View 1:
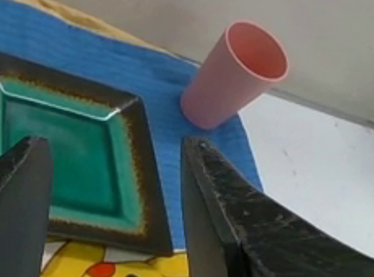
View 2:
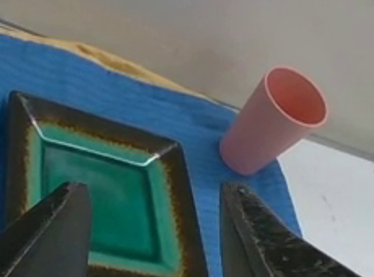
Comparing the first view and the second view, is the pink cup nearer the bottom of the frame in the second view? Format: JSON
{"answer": "yes"}

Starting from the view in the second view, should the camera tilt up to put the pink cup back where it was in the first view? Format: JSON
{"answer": "no"}

